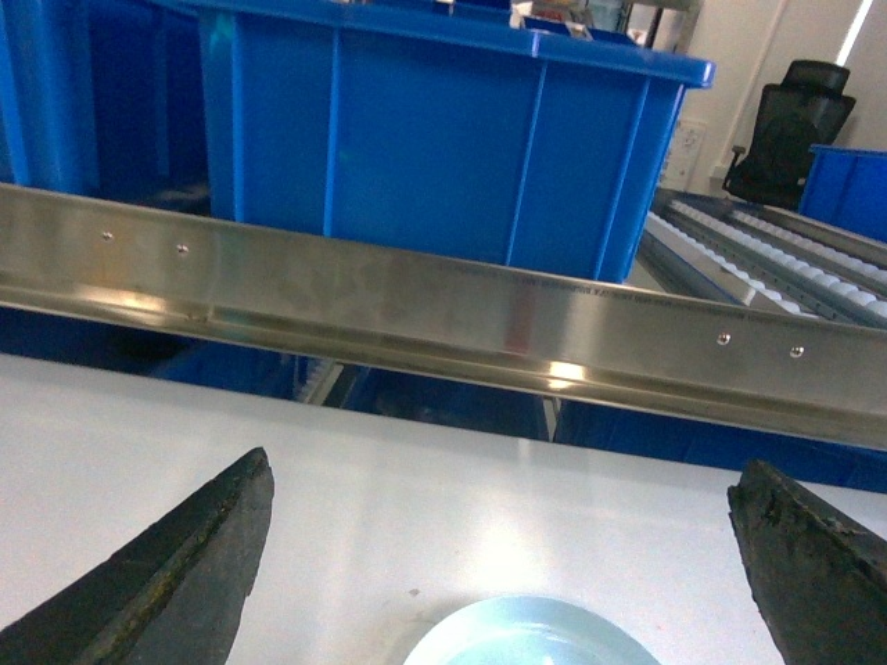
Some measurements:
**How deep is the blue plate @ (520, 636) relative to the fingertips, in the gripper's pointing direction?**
13.3 centimeters in the pointing direction.

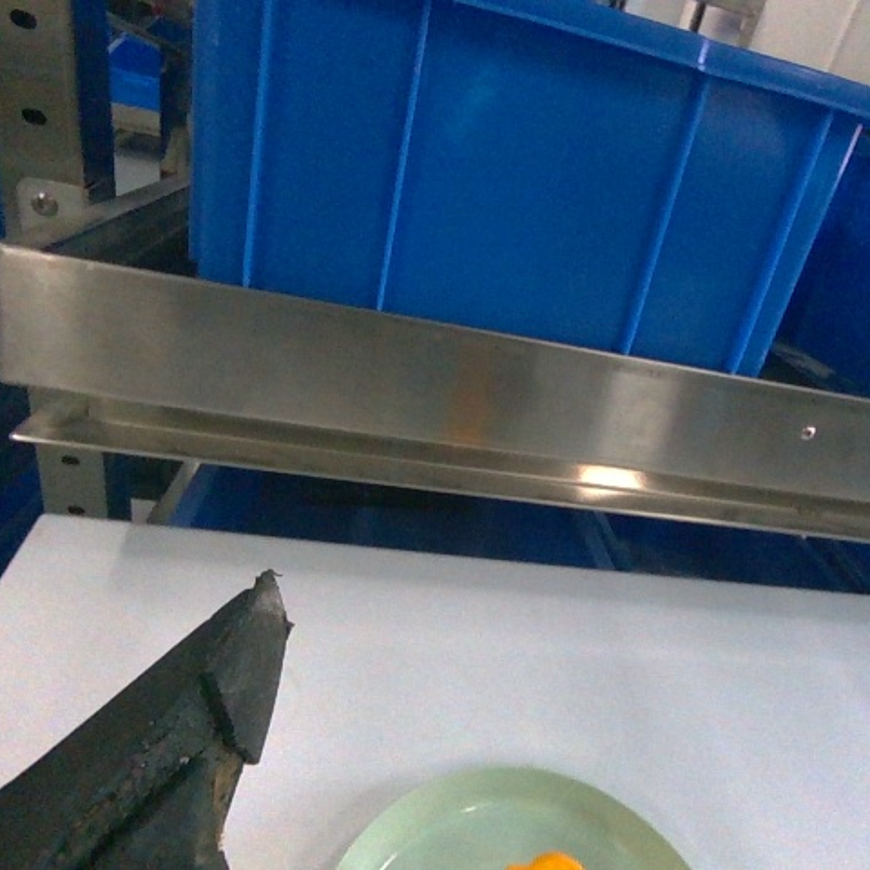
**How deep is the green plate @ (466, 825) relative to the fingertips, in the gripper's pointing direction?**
12.8 centimeters in the pointing direction.

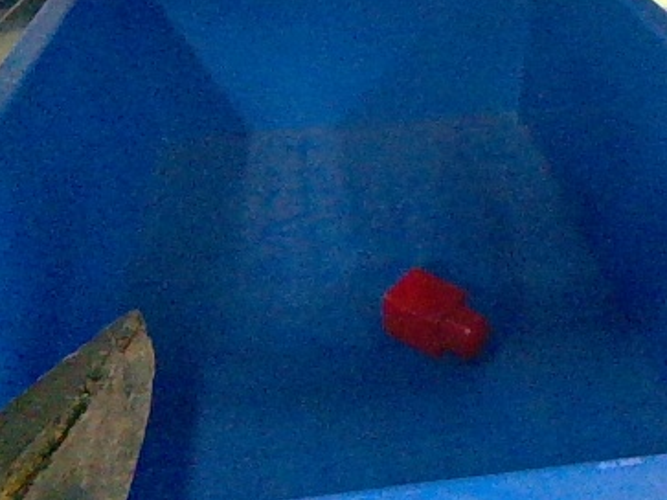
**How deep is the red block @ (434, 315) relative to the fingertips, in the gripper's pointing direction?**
24.1 centimeters in the pointing direction.

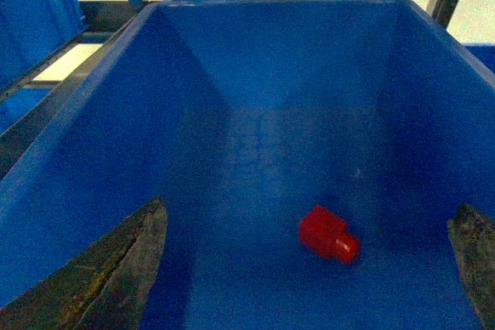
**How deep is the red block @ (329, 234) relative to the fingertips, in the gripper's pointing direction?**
15.9 centimeters in the pointing direction.

